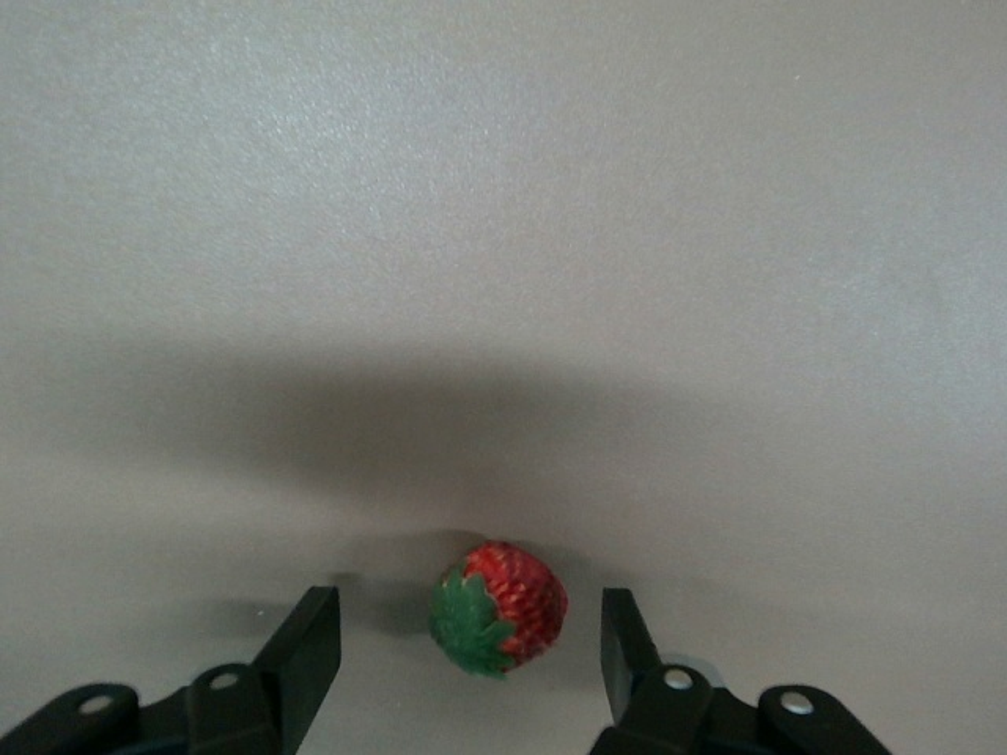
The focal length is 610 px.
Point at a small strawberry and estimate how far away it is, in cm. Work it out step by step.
Position in the image: (497, 606)
Edges: (445, 652), (546, 568)
Apparent span = sqrt((546 - 445)^2 + (652 - 568)^2) = 131 px
Physical span: about 3.2 cm
Distance from the camera = focal length * physical span / apparent span = 610 * 3.2 / 131 = 14.9 cm
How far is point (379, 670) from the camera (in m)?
0.17
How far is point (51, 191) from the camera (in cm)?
13.2
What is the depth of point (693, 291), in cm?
16.5
